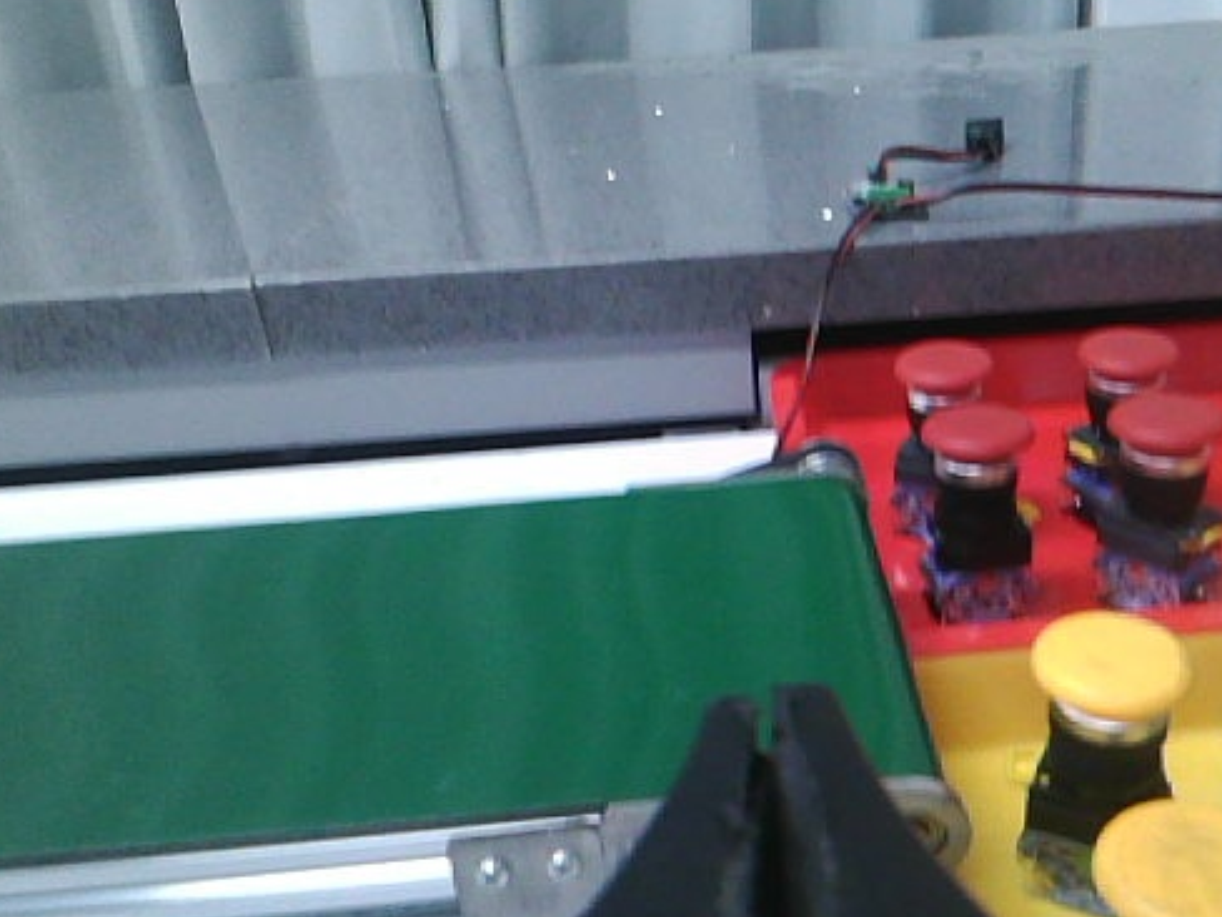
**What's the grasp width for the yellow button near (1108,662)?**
The real width of the yellow button near (1108,662) is roughly 3.6 centimeters.

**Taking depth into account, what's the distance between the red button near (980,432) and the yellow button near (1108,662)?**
Measured in 3D, the distance from the red button near (980,432) to the yellow button near (1108,662) is 13.1 centimeters.

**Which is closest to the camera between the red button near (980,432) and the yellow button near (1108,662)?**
Between the red button near (980,432) and the yellow button near (1108,662), the one more in the foreground is the yellow button.

